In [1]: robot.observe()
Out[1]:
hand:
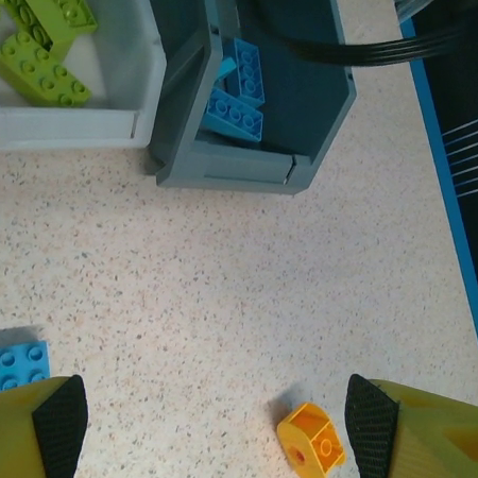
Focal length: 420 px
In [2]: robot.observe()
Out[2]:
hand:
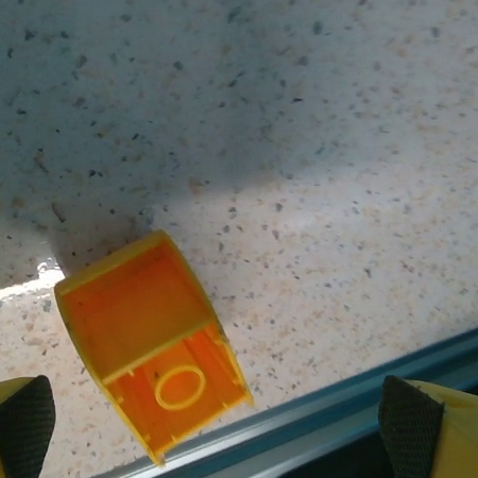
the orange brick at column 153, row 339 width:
3.0 centimetres.
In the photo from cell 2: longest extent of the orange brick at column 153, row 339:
5.1 centimetres.
